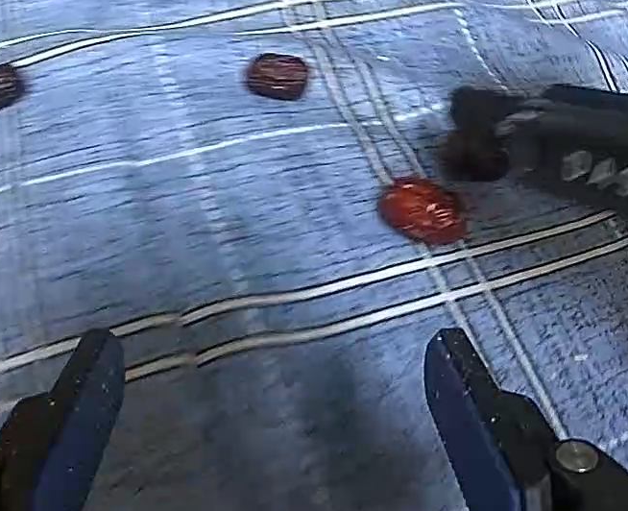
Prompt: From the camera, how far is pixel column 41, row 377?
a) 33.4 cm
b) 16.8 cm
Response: b

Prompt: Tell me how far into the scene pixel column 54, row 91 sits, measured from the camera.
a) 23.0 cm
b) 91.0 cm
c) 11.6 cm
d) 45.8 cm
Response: a

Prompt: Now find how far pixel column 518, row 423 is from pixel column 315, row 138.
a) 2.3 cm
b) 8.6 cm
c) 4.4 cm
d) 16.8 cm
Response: d

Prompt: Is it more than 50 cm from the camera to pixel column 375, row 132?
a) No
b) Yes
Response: a

